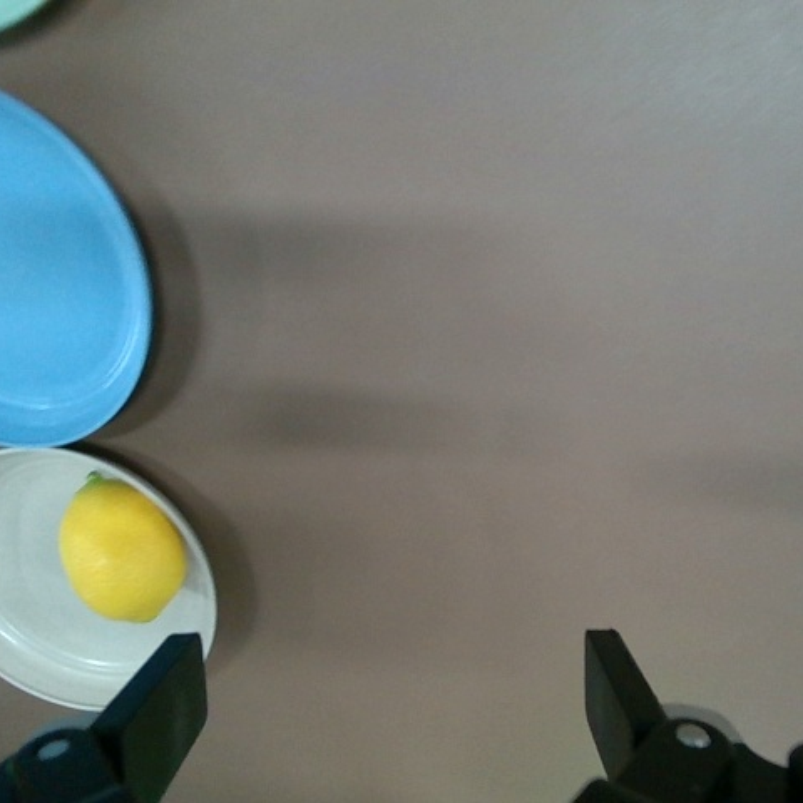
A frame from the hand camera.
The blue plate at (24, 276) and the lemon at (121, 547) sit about 16.1 cm from each other.
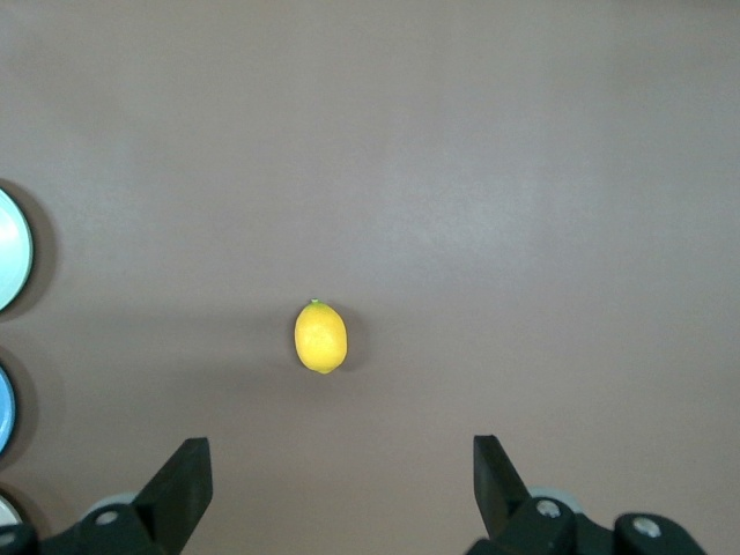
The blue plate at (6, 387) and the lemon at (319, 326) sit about 43.3 cm from each other.
